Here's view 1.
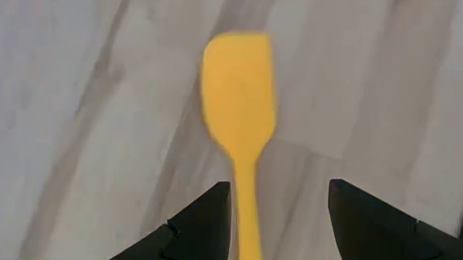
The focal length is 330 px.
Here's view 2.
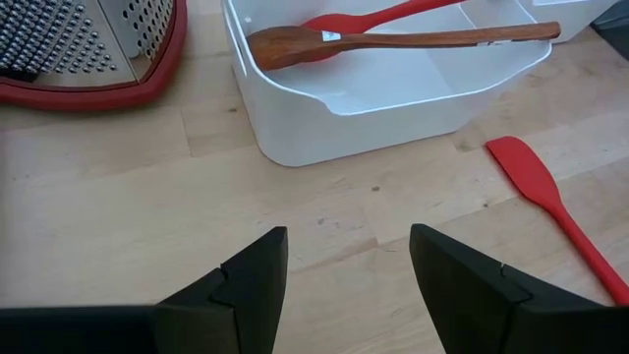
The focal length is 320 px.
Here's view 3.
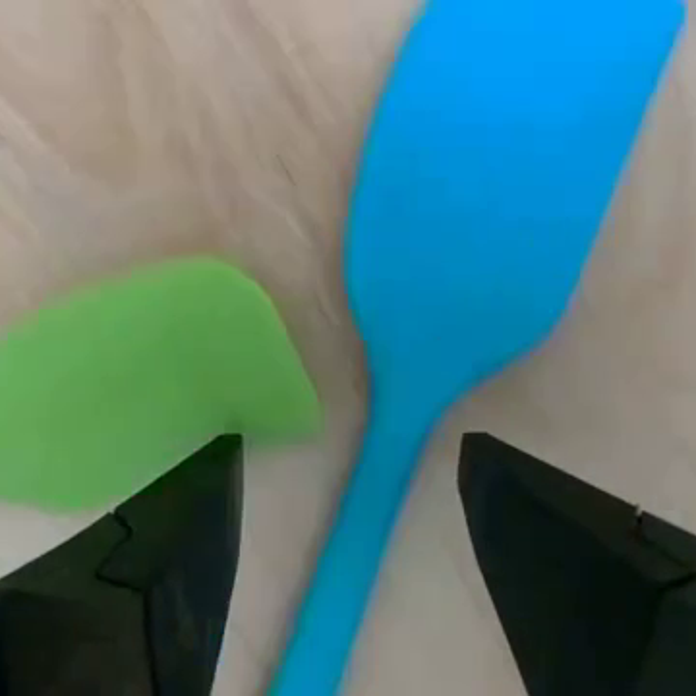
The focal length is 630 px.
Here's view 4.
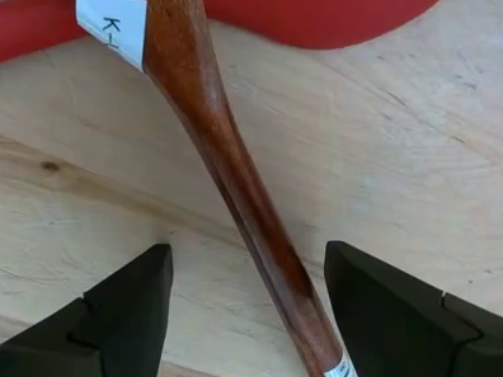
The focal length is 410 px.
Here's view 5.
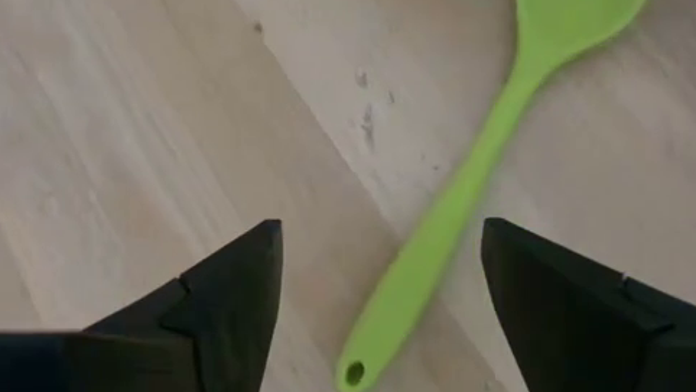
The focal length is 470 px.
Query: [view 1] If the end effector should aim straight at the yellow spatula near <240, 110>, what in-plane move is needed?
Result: 0.6 inches to the left, 0.4 inches up
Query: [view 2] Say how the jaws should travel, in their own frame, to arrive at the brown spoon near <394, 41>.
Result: 1.7 inches to the right, 2.8 inches up, 5.7 inches forward
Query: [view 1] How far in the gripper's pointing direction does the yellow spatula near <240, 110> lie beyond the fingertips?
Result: around 2.6 inches
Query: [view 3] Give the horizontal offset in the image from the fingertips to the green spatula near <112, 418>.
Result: 1.7 inches to the left
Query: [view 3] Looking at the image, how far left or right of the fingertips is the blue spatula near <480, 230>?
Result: 0.8 inches to the right
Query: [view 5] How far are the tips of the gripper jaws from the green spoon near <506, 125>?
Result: around 3.3 inches
